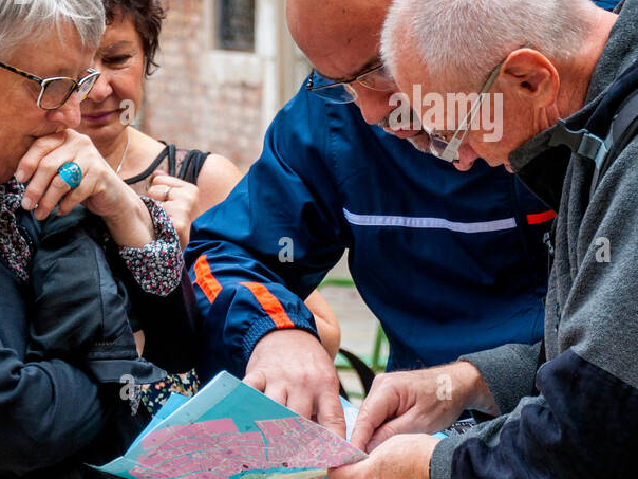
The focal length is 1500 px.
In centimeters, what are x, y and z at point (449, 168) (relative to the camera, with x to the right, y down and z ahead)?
(22, -12, 252)

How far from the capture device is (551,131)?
1.78 m

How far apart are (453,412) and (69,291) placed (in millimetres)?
590

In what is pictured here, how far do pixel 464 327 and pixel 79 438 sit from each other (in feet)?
2.46

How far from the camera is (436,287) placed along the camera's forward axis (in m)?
2.57

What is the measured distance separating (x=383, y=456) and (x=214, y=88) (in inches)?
474

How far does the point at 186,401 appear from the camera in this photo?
1.95m

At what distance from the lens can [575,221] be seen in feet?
5.80

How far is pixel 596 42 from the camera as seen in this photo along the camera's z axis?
181 cm

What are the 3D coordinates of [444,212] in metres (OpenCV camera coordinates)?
(0.21, -0.05, 2.53)

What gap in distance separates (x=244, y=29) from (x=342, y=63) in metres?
11.4

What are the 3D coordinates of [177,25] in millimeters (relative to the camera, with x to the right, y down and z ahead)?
(-1330, -2018, 14274)

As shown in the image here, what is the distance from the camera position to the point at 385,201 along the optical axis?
2.58 meters

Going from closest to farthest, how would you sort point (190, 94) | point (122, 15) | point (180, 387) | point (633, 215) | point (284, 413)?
point (633, 215) < point (284, 413) < point (180, 387) < point (122, 15) < point (190, 94)

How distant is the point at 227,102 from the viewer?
44.9 ft

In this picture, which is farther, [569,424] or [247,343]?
[247,343]

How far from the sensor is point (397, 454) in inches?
76.8

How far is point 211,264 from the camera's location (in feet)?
8.45

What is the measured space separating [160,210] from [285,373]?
12.9 inches

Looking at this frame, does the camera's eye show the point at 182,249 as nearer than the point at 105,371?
No

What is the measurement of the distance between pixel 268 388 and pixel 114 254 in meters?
0.31

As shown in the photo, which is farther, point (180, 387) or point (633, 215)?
point (180, 387)

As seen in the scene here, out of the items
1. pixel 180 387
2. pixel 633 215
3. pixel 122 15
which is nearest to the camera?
pixel 633 215
